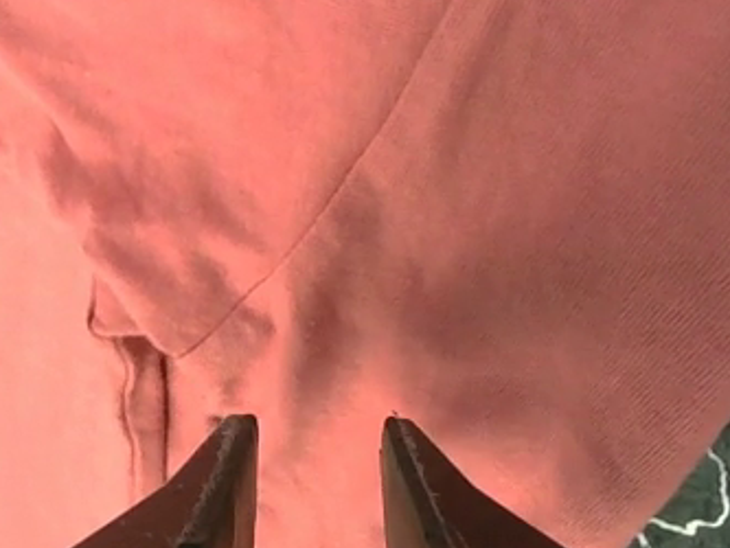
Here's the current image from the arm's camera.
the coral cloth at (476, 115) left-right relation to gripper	Right.
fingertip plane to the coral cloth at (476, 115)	0.9 inches.
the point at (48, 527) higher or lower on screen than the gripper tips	Lower.
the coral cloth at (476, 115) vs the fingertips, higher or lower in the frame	Higher.
